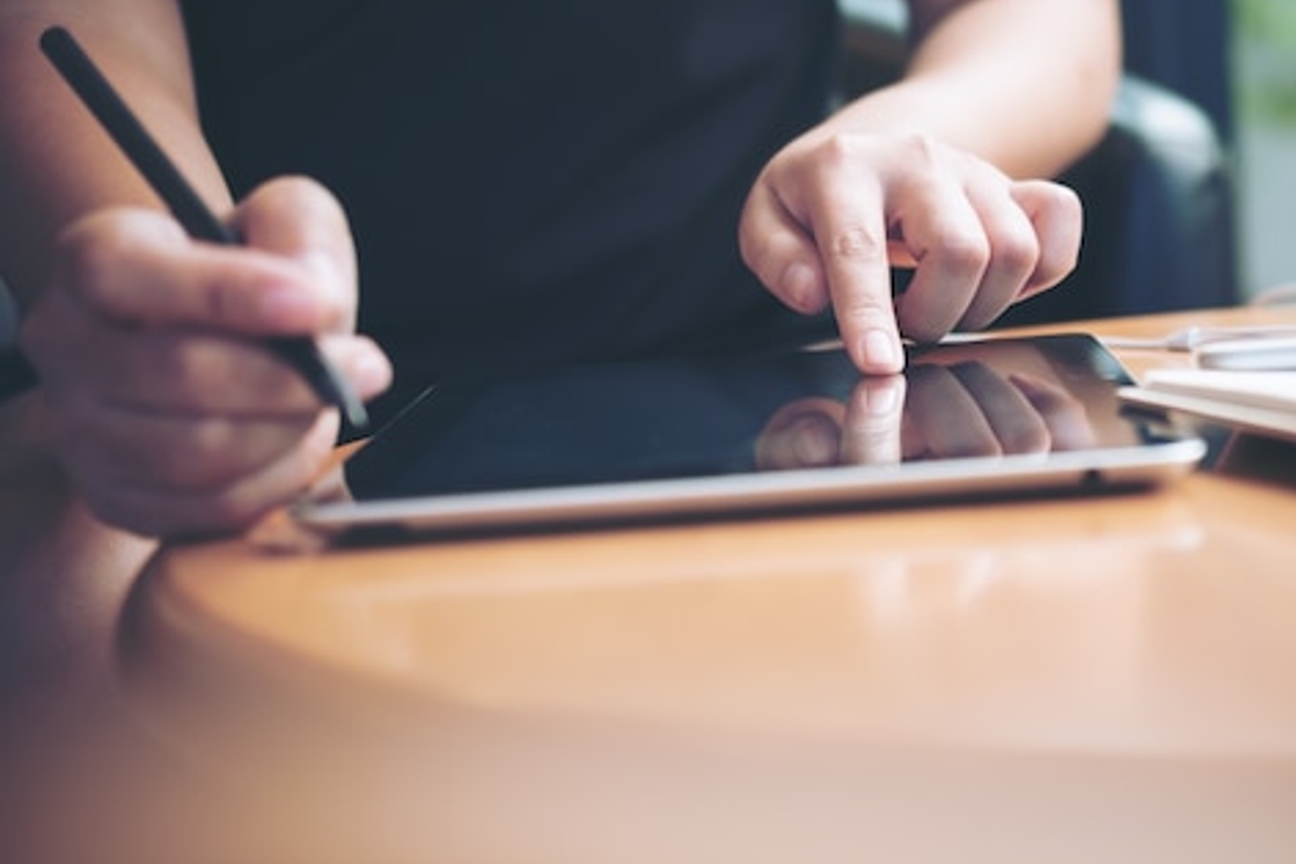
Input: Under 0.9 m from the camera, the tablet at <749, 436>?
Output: yep
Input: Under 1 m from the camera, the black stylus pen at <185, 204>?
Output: yep
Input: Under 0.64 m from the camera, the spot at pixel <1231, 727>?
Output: yep
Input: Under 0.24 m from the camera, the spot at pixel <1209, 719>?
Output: nope
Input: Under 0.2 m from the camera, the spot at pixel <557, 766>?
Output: nope
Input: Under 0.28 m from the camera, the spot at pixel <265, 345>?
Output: nope
